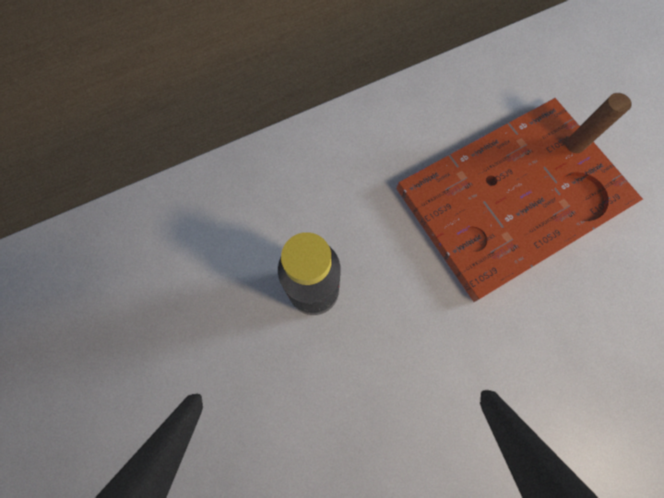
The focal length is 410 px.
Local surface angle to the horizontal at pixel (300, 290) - 68 degrees
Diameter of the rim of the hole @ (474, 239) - 22 millimetres
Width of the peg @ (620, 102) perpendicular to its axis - 18 millimetres
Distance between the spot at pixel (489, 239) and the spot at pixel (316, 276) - 176 millimetres
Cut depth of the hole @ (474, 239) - 3 millimetres
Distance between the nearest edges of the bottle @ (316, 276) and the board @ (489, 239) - 89 millimetres
